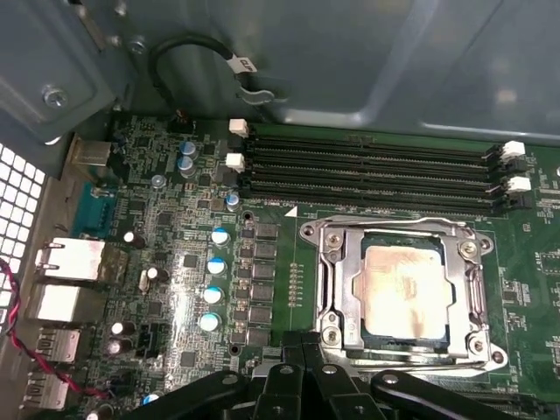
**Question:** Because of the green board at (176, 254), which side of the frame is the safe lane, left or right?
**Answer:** right

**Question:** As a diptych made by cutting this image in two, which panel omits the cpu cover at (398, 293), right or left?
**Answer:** left

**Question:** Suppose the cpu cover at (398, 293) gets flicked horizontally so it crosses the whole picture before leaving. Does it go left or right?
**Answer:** left

